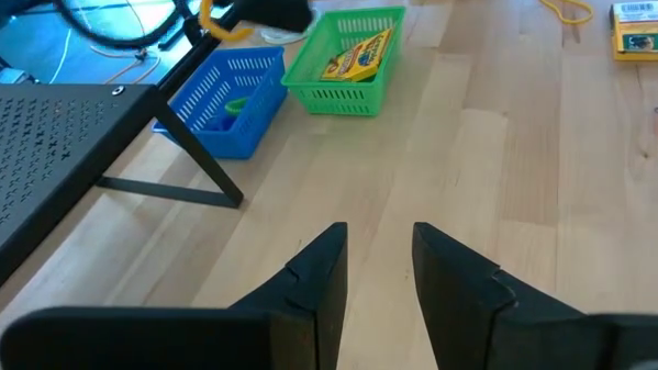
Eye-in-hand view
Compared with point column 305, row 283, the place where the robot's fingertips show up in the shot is higher.
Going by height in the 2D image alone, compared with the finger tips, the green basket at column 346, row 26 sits higher.
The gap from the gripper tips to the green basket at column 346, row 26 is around 430 mm.
